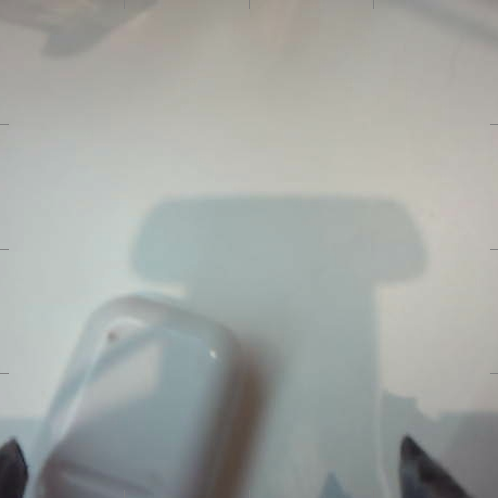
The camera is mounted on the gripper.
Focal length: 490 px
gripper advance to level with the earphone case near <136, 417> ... 16mm
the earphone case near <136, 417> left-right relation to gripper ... Left
